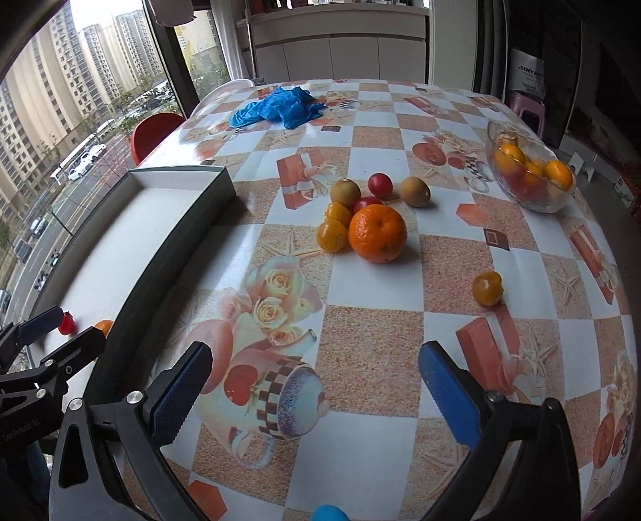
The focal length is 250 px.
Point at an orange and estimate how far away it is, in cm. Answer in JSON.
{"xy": [377, 229], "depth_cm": 14.7}
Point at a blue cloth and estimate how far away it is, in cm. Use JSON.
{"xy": [292, 107], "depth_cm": 30.2}
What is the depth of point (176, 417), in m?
0.068
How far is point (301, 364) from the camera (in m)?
0.140
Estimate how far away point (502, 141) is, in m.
0.192
